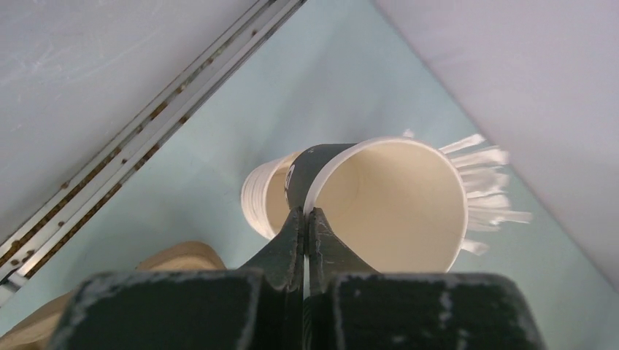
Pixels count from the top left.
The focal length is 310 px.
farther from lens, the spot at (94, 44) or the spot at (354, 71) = The spot at (354, 71)
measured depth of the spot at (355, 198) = 25.0 cm
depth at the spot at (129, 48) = 29.8 cm
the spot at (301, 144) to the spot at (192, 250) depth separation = 16.4 cm
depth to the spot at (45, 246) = 39.8 cm
